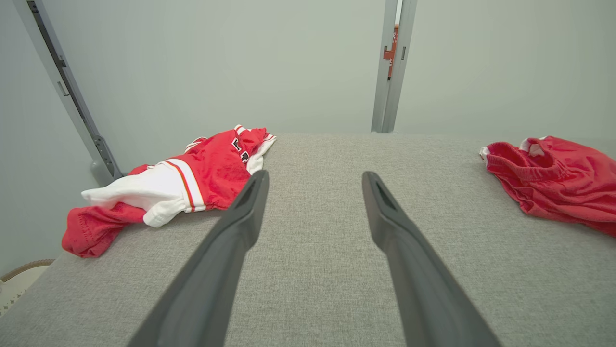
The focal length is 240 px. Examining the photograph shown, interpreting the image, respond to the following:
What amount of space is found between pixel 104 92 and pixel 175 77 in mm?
259

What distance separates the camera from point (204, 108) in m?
0.764

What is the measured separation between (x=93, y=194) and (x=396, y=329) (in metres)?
0.333

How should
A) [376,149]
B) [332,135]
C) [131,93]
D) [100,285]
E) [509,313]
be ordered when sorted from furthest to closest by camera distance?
1. [131,93]
2. [332,135]
3. [376,149]
4. [100,285]
5. [509,313]

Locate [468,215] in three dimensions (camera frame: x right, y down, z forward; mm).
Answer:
(180, 54, 259)

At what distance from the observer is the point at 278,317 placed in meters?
0.183

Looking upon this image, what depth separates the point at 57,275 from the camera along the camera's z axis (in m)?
0.226

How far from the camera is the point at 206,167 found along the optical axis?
0.290 meters

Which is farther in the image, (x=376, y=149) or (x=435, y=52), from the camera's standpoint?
(x=435, y=52)

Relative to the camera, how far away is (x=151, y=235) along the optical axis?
10.09 inches

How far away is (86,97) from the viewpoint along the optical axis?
75.1 cm

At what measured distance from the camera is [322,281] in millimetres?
204

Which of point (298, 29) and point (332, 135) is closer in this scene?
point (332, 135)

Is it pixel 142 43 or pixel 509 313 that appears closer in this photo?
pixel 509 313

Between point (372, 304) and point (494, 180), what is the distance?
0.827ft

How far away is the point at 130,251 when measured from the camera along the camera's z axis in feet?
0.792

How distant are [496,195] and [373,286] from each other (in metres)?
0.206

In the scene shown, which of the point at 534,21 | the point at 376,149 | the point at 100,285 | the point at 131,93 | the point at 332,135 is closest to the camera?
the point at 100,285

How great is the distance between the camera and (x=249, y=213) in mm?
79

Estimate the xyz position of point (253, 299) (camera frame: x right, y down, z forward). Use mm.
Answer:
(-45, 111, 195)

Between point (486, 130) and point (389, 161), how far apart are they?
642mm

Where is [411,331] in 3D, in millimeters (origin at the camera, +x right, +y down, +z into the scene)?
(26, 42, 58)

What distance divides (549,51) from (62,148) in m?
1.340
